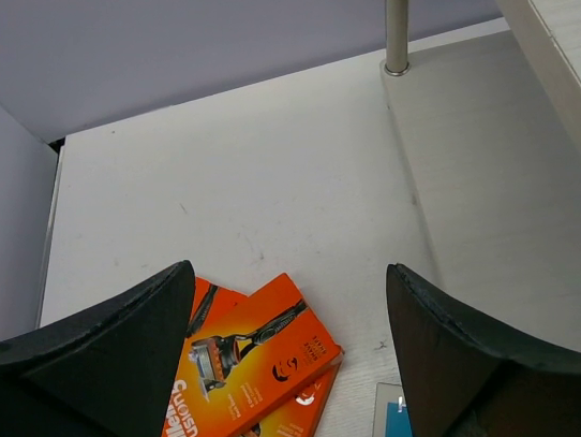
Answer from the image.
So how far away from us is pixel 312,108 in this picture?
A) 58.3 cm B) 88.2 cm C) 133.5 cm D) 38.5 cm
A) 58.3 cm
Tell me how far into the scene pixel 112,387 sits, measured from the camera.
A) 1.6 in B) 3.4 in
B) 3.4 in
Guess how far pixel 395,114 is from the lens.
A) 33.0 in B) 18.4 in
B) 18.4 in
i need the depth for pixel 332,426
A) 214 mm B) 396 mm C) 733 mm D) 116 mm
B) 396 mm
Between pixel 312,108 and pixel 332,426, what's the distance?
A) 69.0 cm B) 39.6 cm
B) 39.6 cm
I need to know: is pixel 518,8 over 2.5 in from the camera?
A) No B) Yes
B) Yes
